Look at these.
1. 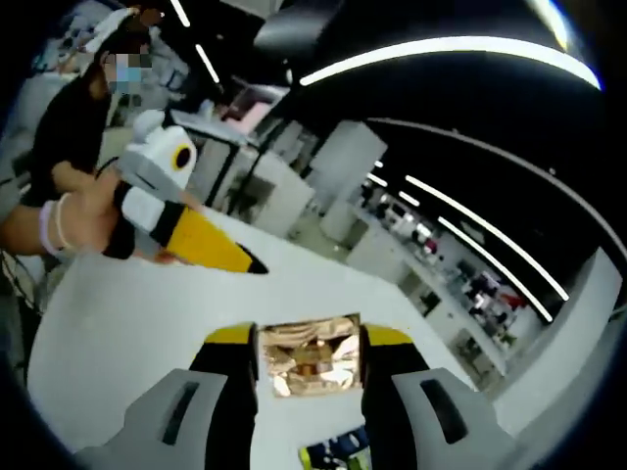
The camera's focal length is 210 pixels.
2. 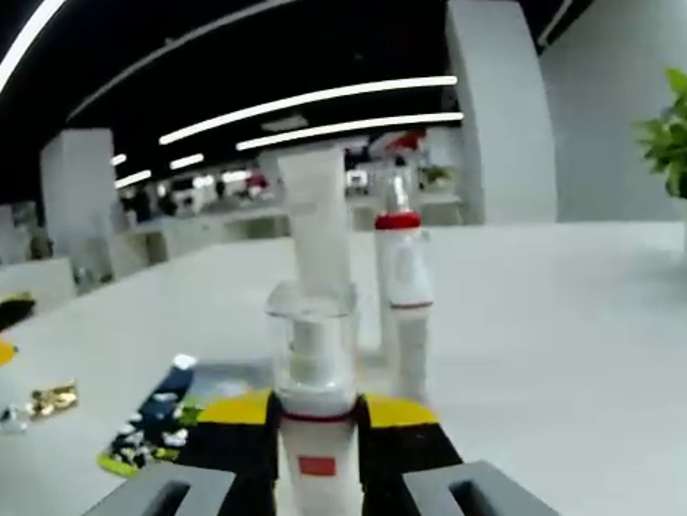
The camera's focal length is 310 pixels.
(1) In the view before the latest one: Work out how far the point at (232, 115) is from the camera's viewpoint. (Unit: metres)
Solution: 0.72 metres
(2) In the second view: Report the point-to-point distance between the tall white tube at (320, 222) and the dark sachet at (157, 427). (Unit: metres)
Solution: 0.22 metres
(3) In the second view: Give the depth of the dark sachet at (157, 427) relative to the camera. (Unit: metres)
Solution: 0.18 metres
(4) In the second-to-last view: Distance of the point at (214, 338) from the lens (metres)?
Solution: 0.09 metres
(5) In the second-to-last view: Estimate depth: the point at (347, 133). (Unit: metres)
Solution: 4.00 metres
